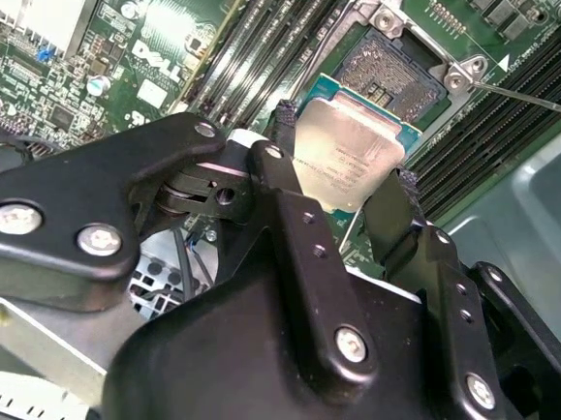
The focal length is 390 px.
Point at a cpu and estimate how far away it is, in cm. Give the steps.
Position in the image: (351, 144)
Opposite edges: (296, 123), (384, 178)
Apparent span = √((384 - 296)² + (178 - 123)²) = 104 px
True span ≈ 4.1 cm
Distance from the camera = focal length · true span / apparent span = 390 · 4.1 / 104 = 15.4 cm
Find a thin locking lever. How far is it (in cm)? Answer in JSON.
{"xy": [543, 101], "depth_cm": 18.0}
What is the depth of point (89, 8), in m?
0.179
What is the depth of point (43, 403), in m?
0.230
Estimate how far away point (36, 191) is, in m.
0.062
